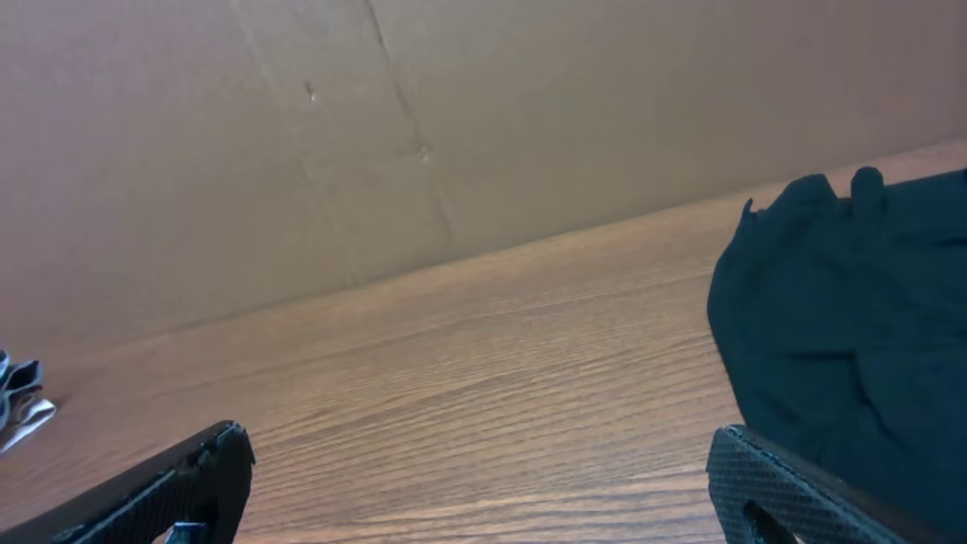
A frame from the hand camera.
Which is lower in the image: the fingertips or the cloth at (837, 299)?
the fingertips
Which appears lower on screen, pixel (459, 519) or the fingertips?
pixel (459, 519)
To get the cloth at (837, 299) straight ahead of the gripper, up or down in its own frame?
down
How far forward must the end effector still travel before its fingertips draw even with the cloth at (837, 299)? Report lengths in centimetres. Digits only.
25.0
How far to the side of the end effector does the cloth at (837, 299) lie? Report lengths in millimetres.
right: 265
